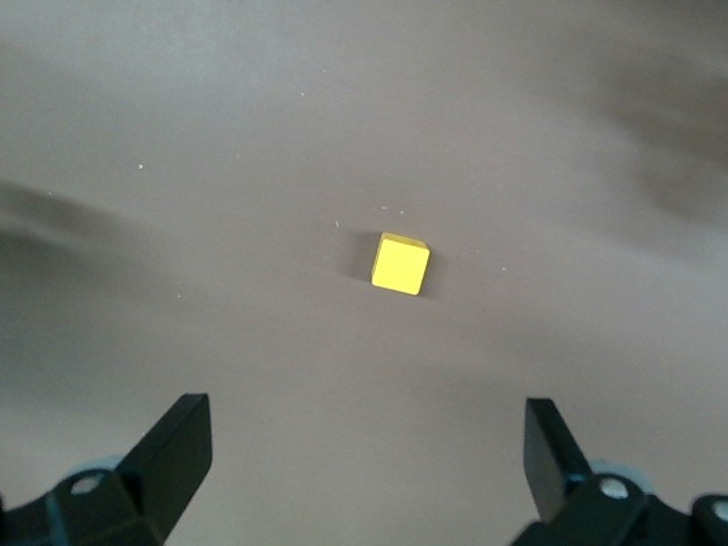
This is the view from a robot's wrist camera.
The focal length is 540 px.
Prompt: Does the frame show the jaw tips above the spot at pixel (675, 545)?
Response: Yes

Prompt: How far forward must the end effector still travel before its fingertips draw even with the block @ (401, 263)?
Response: 15.1 inches

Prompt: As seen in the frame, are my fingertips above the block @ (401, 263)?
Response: No

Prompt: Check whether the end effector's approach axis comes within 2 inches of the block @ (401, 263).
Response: Yes

